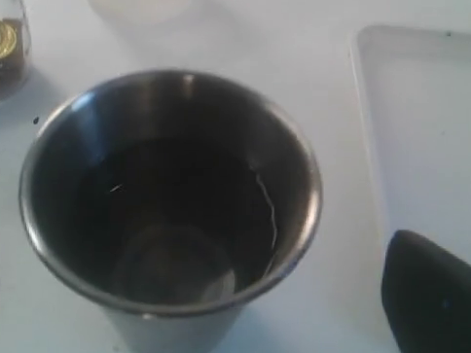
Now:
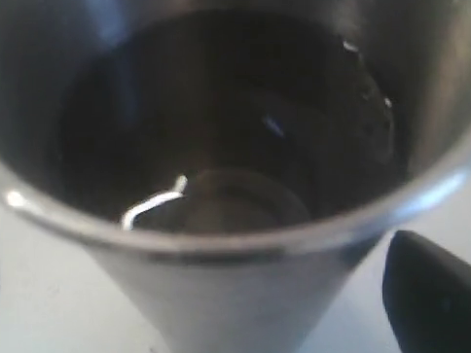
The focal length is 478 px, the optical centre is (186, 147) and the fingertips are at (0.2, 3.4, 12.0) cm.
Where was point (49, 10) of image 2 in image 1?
[69, 152]
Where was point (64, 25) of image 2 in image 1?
[75, 158]
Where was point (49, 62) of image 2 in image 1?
[66, 175]
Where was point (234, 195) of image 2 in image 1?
[177, 243]
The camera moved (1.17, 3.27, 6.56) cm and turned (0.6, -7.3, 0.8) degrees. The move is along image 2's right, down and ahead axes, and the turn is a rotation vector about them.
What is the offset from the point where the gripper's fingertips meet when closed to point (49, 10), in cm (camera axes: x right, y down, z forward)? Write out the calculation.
Match in image 1: (69, 152)
Lens distortion: small
Without the rotation = (69, 152) rotated by (-0.6, 7.3, -0.8) degrees = (132, 158)
Disparity in y = 158 - 10 = 148 px
Pixels from centre = 158 - 147 = 11 px
Depth = (focal length * move down - pixels from centre * move ahead) / disparity = (478 * 3.27 - 11 * 6.56) / 148 = (1563.06 - 72.16) / 148 = 1490.9 / 148 = 10.1 cm
Right of the camera = (x - centre x) * depth / focal length = (49 - 186) * 10.1 / 478 = -2.9 cm
Down from the camera = (y - centre y) * depth / focal length = (10 - 147) * 10.1 / 478 = -2.9 cm
From the fingertips = (right, down, depth) - fingertips = (-2.9, -2.9, 10.1) - (0.2, 3.4, 12.0) = (-3.1, -6.3, -1.9) cm
Between the fingers? no
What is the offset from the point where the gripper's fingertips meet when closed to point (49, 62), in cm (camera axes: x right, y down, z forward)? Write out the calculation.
Match in image 1: (66, 175)
Lens distortion: small
Without the rotation = (66, 175) rotated by (-0.6, 7.3, -0.8) degrees = (129, 181)
Disparity in y = 181 - 62 = 119 px
Pixels from centre = 181 - 147 = 34 px
Depth = (focal length * move down - pixels from centre * move ahead) / disparity = (478 * 3.27 - 34 * 6.56) / 119 = (1563.06 - 223.04) / 119 = 1340.02 / 119 = 11.3 cm
Right of the camera = (x - centre x) * depth / focal length = (49 - 186) * 11.3 / 478 = -3.2 cm
Down from the camera = (y - centre y) * depth / focal length = (62 - 147) * 11.3 / 478 = -2.0 cm
From the fingertips = (right, down, depth) - fingertips = (-3.2, -2.0, 11.3) - (0.2, 3.4, 12.0) = (-3.4, -5.4, -0.7) cm
Between the fingers? no
